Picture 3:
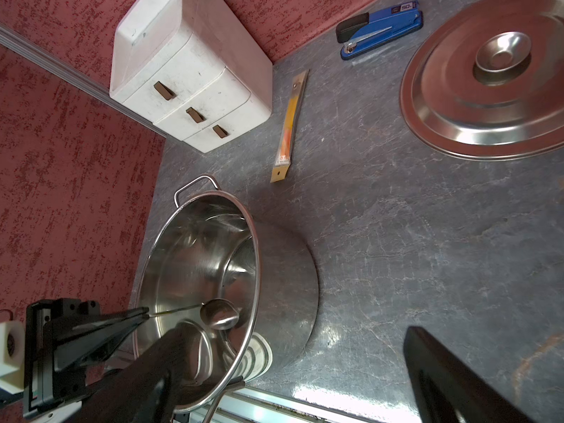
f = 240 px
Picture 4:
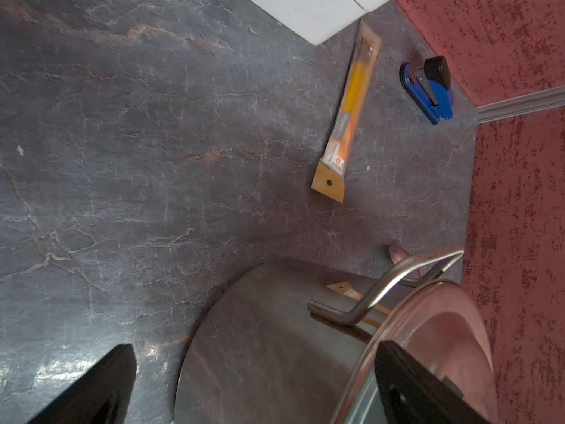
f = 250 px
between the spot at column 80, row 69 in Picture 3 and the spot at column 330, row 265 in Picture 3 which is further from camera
The spot at column 80, row 69 in Picture 3, I'd say.

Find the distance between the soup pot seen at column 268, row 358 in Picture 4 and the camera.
0.178 metres or so.

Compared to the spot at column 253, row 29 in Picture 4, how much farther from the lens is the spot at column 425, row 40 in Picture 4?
0.299 metres behind.

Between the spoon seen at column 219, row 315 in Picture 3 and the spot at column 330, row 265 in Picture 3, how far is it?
Just about 0.219 metres.

